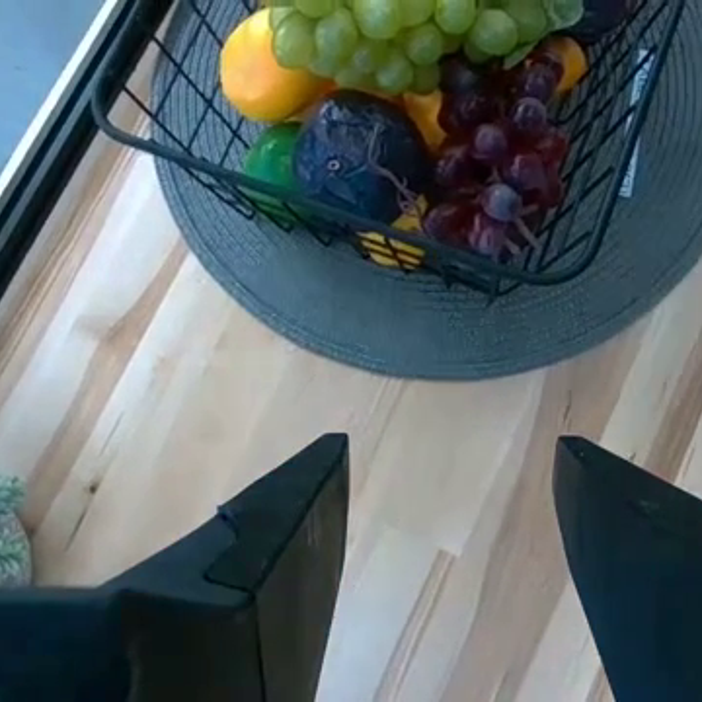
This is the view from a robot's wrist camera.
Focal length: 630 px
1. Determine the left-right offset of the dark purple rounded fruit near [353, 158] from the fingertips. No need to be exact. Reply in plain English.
Roughly 3 centimetres to the left for the dark purple rounded fruit near [353, 158].
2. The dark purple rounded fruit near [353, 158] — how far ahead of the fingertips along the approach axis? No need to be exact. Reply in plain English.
Roughly 19 centimetres ahead of the tips.
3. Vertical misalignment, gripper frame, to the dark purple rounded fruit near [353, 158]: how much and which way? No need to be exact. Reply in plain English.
4 centimetres up in the wrist view.
